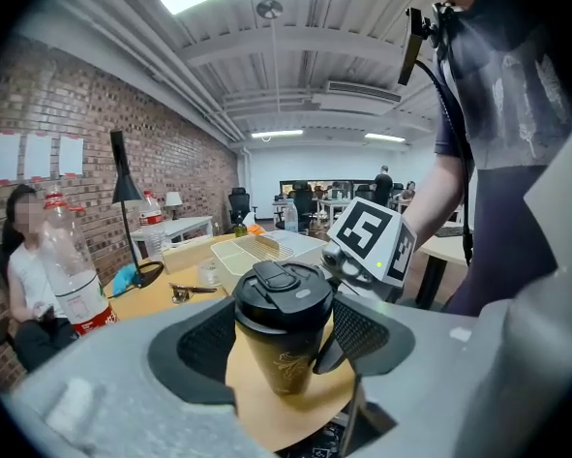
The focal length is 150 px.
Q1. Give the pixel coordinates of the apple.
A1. No apple in view.

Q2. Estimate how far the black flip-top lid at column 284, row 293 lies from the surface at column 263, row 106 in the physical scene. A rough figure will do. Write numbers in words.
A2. Three hundred seventeen centimetres.

